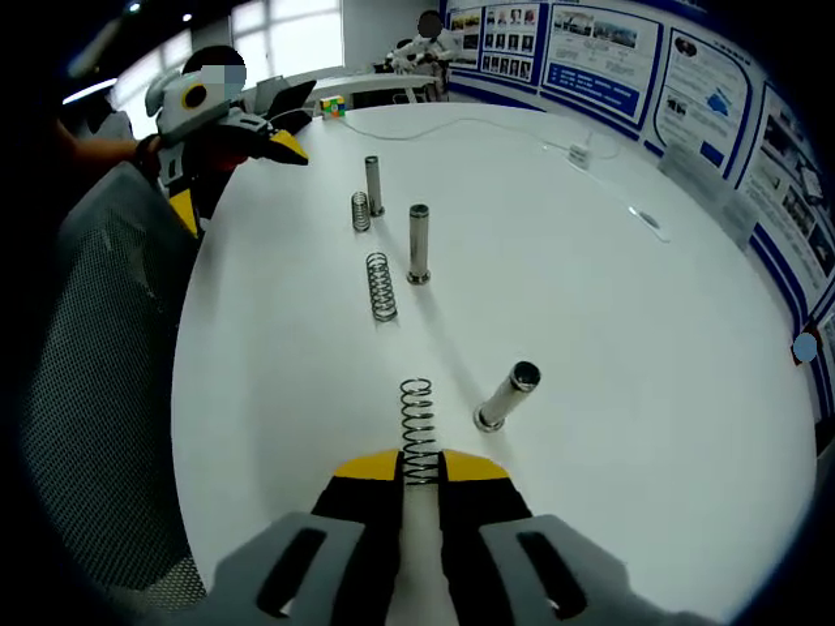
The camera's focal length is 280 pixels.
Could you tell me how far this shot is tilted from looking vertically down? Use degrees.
Approximately 37°
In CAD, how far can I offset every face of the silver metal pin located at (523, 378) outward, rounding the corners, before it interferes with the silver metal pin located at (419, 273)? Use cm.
Approximately 9.5 centimetres
